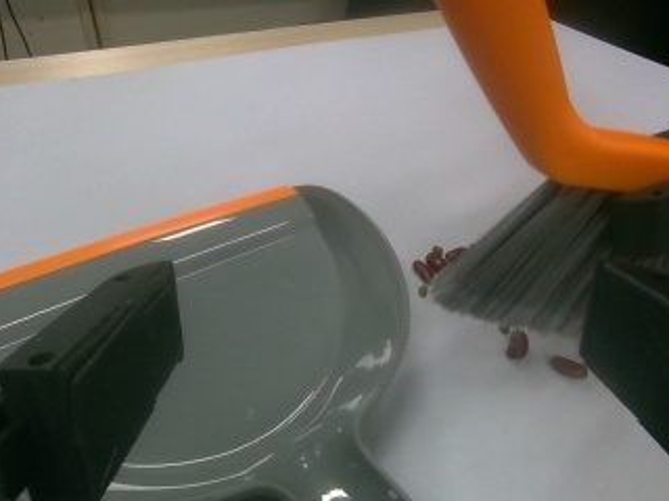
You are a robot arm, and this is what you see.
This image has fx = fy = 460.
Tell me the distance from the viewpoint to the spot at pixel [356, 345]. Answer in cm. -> Approx. 19.7 cm.
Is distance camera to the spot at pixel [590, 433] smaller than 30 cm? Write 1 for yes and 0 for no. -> 1
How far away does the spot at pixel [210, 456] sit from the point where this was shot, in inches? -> Approx. 6.2 in.
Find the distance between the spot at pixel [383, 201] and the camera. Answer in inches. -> Approx. 10.9 in.
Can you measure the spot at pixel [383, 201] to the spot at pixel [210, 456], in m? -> Approx. 0.172 m.
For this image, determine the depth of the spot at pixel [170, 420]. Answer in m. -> Approx. 0.163 m.
